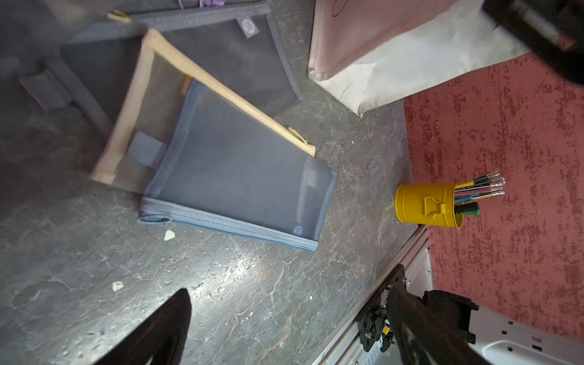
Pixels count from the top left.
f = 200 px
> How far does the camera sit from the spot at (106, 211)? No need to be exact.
About 16 centimetres
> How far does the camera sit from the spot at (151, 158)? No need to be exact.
About 17 centimetres
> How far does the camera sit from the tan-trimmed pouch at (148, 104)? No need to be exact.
About 17 centimetres
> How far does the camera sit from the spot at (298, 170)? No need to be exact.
About 29 centimetres
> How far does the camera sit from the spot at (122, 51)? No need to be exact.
About 17 centimetres
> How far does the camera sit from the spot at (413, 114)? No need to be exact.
About 60 centimetres
